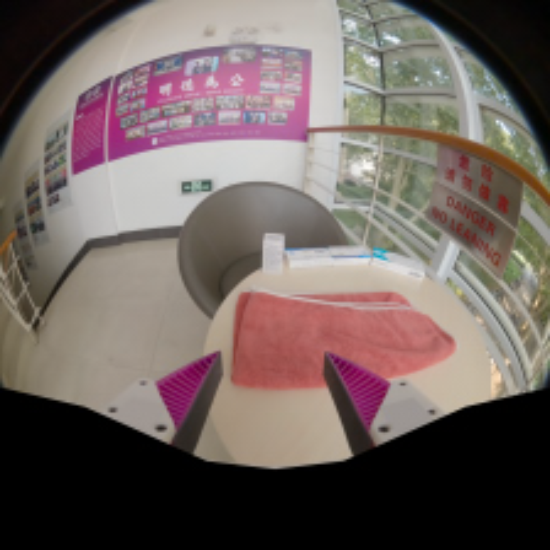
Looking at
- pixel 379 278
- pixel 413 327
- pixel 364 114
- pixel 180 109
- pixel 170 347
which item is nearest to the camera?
pixel 413 327

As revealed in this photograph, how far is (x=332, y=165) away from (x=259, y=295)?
217.3 centimetres

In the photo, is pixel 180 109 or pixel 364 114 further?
pixel 364 114

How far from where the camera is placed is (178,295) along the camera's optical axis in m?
1.481

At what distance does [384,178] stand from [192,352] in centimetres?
266.1

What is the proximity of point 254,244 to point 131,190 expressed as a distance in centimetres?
186.7

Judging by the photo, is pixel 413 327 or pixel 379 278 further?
pixel 379 278

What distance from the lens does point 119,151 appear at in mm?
1544

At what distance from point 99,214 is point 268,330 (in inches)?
108.66

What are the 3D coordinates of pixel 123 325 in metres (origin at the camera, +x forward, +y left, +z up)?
(1.187, 1.053, -0.355)

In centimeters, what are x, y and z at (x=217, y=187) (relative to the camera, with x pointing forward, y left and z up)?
(206.9, 60.8, 90.4)

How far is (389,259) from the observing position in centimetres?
50.5

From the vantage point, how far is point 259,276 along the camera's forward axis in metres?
0.455

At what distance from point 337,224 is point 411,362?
0.902 meters

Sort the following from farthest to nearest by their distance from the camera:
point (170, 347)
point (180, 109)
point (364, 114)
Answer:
point (364, 114), point (180, 109), point (170, 347)

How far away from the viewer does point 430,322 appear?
32.5cm

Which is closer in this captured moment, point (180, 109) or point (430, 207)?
point (430, 207)

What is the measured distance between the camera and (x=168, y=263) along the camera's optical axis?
1.825 metres

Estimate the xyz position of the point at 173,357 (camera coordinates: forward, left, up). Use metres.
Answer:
(1.057, 0.581, -0.471)

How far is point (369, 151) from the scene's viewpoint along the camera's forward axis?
2.075 meters

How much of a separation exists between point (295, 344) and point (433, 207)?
71.7 cm

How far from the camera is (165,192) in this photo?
198.3 cm

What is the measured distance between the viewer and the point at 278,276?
1.496 ft
